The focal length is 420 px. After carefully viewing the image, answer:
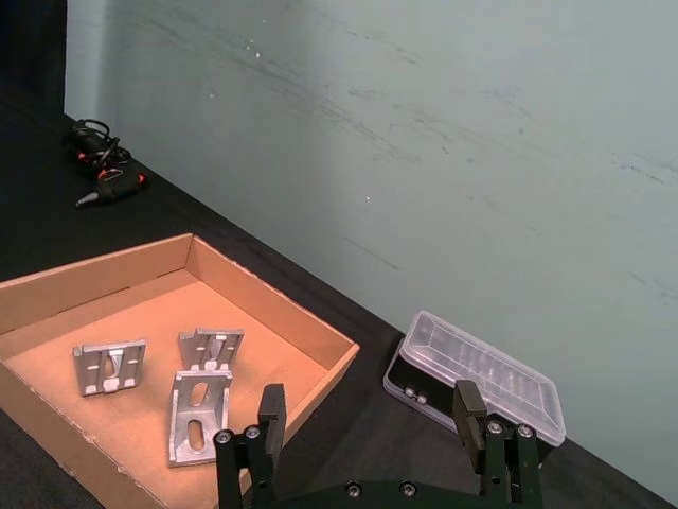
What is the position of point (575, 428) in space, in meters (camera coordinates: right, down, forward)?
(0.394, 0.288, 0.686)

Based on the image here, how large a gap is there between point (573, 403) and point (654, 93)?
0.473 metres

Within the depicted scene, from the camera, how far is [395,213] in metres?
0.734

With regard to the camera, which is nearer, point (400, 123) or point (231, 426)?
point (231, 426)

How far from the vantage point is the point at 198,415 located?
27.4 cm

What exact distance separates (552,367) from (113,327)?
2.117ft

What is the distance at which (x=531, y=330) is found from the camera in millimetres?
677

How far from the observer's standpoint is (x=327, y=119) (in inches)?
29.48

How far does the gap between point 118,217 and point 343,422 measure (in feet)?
1.068

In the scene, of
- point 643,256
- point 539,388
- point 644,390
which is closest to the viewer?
point 539,388

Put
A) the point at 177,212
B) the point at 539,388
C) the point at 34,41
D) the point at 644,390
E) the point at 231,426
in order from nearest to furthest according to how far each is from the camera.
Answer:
1. the point at 231,426
2. the point at 539,388
3. the point at 177,212
4. the point at 644,390
5. the point at 34,41

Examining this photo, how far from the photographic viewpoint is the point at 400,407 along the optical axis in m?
0.375

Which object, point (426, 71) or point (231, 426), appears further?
point (426, 71)

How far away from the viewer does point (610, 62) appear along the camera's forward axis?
0.547 m

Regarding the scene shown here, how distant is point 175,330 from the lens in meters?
0.344

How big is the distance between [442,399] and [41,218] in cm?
41.4

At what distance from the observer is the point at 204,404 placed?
0.899 feet

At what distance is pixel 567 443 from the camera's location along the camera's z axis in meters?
0.424

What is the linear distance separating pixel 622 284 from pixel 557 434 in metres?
0.357

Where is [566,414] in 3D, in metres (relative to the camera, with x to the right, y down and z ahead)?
(0.378, 0.263, 0.686)

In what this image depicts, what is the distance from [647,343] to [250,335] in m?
0.582

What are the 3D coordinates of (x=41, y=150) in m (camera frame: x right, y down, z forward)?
(-0.370, -0.131, 0.515)

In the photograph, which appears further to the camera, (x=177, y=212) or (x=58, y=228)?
(x=177, y=212)
